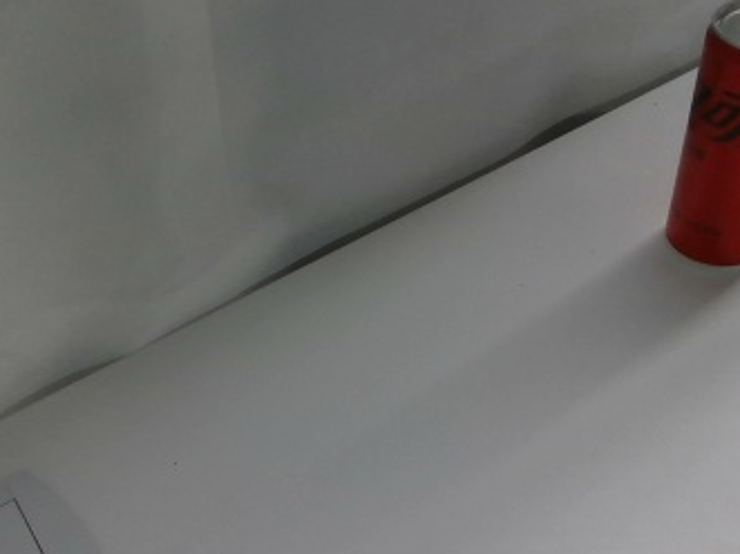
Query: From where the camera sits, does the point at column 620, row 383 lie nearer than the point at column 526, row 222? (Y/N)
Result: Y.
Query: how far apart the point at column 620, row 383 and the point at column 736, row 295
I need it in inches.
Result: About 3.3 inches.
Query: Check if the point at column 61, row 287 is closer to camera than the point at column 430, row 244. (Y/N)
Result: Y.
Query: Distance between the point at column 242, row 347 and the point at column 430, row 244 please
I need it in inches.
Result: About 4.9 inches.
